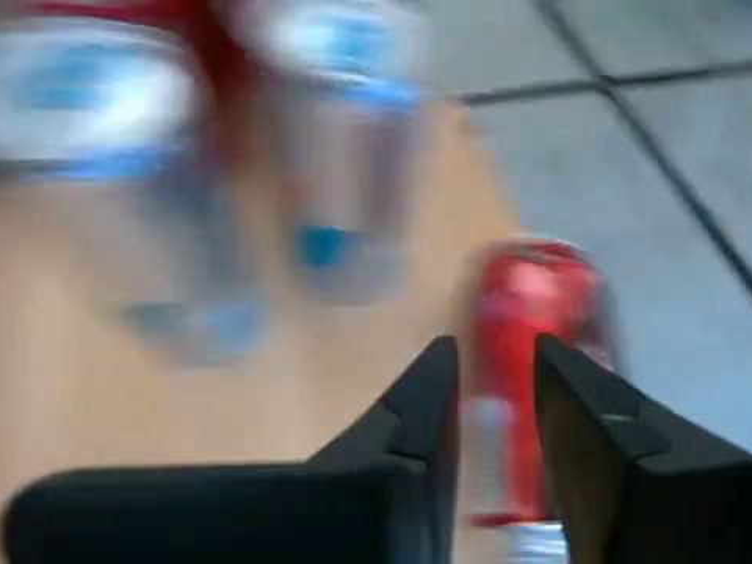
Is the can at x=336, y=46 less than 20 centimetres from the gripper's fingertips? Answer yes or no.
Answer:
Yes.
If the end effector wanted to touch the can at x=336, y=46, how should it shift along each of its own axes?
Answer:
4.4 centimetres to the left, 6.8 centimetres up, 7.4 centimetres forward.
